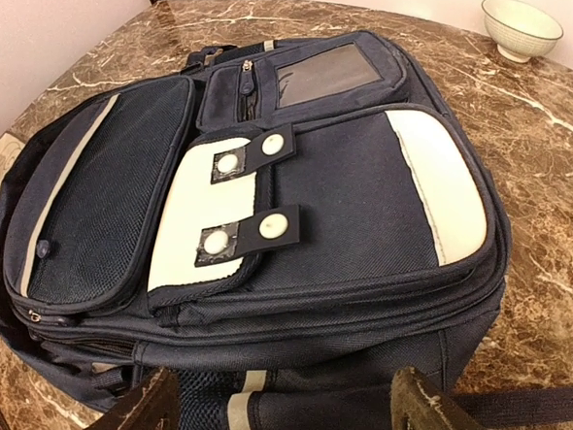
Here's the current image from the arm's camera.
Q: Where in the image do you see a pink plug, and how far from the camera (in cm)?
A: I can't see the pink plug here.
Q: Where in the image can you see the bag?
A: x=303, y=207
